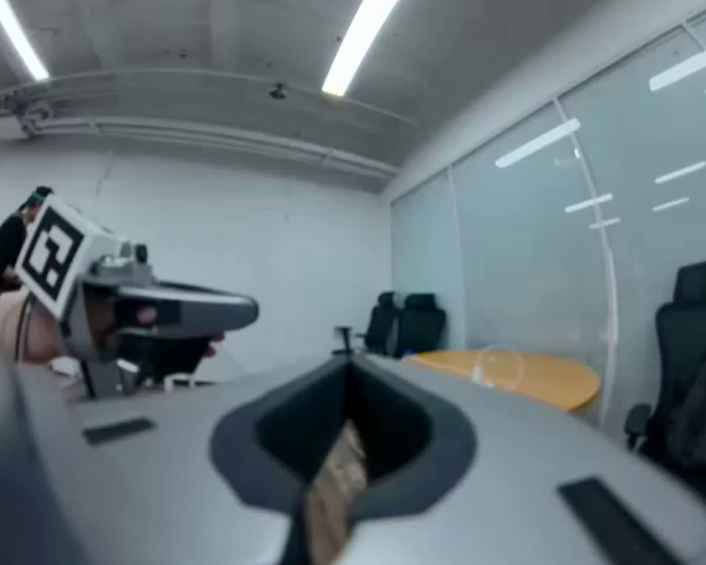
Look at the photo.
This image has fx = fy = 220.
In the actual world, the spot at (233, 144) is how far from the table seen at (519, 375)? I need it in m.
approx 2.951m
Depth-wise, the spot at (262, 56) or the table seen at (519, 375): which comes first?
The closer one is the table seen at (519, 375).
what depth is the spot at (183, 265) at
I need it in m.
2.063m, roughly.
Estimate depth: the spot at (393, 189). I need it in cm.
Roughly 264.2cm from the viewpoint.
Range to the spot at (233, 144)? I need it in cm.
Estimated at 187.4cm.
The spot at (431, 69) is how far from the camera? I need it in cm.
That's 168.4cm.
